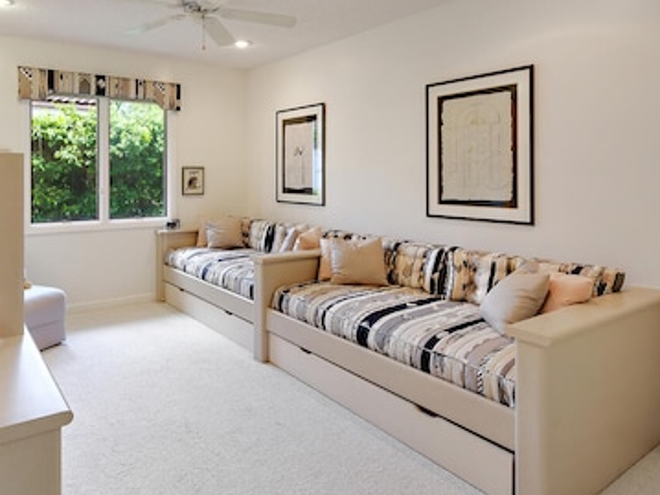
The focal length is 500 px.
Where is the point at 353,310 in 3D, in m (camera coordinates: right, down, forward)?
(0.12, 0.37, 3.13)

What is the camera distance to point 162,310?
4.97m

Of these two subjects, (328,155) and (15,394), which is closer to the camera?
(15,394)

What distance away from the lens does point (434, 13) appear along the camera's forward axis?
376cm

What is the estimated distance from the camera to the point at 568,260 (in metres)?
3.20

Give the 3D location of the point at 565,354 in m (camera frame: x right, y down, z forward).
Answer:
(0.91, 0.41, 2.17)

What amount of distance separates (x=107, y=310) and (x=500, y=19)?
4.27 metres

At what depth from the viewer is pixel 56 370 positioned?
3.32m

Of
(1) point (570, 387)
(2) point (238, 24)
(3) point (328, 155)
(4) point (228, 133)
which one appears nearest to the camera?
(1) point (570, 387)

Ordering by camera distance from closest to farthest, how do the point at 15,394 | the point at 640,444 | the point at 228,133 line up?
the point at 15,394, the point at 640,444, the point at 228,133

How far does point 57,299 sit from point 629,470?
3.75 meters

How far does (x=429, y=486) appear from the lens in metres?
2.37

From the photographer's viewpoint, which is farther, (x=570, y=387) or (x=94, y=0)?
(x=94, y=0)

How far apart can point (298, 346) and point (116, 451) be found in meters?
1.34

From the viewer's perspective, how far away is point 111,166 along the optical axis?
4.91 meters

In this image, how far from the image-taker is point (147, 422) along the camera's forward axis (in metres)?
2.72

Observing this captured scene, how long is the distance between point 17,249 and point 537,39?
313cm

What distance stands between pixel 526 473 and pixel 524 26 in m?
2.58

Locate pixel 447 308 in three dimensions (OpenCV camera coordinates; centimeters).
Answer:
(69, 35, 321)

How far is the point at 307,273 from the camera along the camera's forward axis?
396 cm

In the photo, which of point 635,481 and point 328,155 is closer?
point 635,481

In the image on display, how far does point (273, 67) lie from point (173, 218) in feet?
6.58

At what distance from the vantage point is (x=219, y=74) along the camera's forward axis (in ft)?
18.2
